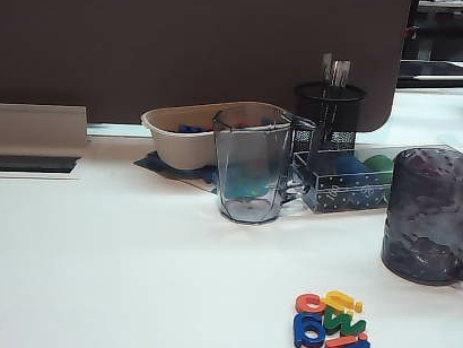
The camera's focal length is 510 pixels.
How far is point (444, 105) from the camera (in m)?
1.013
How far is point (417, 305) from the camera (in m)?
0.414
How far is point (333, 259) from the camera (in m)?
0.470
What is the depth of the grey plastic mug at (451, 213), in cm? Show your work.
Physical span ~ 11.4 cm
Edge pixels: (442, 285), (460, 153)
Apparent span = sqrt((460 - 442)**2 + (285 - 153)**2) = 133 px
Depth = focal length * physical span / apparent span = 510 * 11.4 / 133 = 43.7 cm
